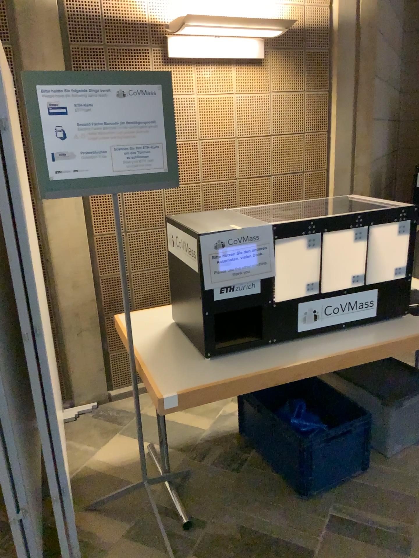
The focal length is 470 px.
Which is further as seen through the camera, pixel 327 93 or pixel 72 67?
pixel 327 93

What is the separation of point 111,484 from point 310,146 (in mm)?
2372

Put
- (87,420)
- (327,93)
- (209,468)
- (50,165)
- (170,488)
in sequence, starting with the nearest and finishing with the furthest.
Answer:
1. (50,165)
2. (170,488)
3. (209,468)
4. (87,420)
5. (327,93)

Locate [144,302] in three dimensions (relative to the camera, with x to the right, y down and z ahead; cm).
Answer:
(-40, 19, 291)

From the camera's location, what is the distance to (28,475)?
1586 mm

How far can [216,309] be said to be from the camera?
1812 mm

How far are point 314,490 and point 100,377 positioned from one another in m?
1.45

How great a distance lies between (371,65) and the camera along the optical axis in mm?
3143

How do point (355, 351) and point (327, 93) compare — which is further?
point (327, 93)

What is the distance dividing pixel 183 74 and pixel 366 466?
232 centimetres

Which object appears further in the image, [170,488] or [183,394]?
[170,488]

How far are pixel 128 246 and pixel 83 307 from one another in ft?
1.48

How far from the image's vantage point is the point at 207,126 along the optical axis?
2818 mm

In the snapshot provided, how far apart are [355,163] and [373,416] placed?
1798mm

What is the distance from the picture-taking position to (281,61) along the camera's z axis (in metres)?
2.91

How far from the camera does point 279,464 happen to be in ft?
7.29

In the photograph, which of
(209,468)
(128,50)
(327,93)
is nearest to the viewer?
(209,468)

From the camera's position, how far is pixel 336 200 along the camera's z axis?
304 centimetres

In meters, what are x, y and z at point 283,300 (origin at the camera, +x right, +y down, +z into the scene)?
(0.31, 0.11, 1.90)

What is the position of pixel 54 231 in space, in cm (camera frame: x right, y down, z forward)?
(-86, -23, 259)

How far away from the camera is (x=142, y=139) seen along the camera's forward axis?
1649mm

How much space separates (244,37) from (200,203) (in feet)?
3.16

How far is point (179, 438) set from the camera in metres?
2.53
